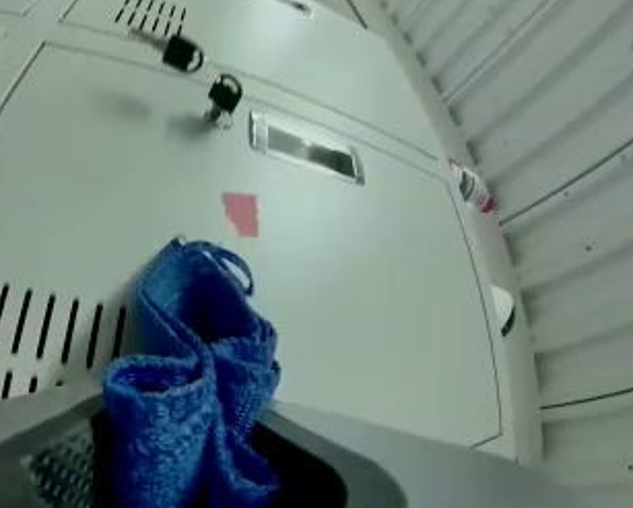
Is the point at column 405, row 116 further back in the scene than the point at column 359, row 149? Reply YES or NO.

YES.

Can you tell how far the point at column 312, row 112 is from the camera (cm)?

26.9

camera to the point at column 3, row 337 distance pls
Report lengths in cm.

8.3

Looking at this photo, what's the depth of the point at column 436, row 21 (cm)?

160.7

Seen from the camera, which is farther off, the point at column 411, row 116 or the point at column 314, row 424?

point at column 411, row 116

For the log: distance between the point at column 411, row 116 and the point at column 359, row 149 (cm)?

16.1

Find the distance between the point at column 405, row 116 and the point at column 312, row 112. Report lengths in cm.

17.1

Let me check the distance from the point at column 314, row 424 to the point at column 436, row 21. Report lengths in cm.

216.7

